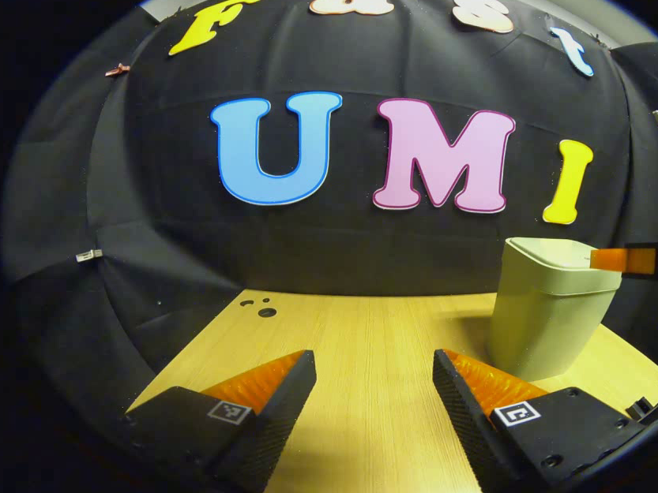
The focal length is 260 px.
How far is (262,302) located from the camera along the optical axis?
2.367ft

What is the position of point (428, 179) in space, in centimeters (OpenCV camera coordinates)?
(22.6, -17.8, 53.2)

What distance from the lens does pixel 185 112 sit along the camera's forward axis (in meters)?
0.526

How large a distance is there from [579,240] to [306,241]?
31.70 inches

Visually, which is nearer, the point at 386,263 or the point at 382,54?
the point at 382,54

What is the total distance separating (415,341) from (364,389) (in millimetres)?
189

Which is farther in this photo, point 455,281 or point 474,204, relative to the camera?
point 455,281

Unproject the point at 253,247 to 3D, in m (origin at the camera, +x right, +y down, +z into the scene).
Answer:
(-0.211, 0.003, 0.688)

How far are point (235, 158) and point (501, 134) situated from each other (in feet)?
2.169

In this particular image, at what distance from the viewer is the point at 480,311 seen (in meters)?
0.587

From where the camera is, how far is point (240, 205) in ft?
2.073

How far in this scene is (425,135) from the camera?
0.490 m

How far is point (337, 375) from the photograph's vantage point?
0.422 meters

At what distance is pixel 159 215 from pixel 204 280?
0.276 m

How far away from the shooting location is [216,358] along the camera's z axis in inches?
18.14

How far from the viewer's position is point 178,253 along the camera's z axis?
2.312 ft

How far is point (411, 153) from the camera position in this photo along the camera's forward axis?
51.5 cm

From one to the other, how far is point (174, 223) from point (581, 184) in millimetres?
1187

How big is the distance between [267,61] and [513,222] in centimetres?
79.3

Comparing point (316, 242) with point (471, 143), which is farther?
point (316, 242)

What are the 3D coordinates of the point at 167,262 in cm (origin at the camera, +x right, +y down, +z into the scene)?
(-51.7, 5.8, 68.2)
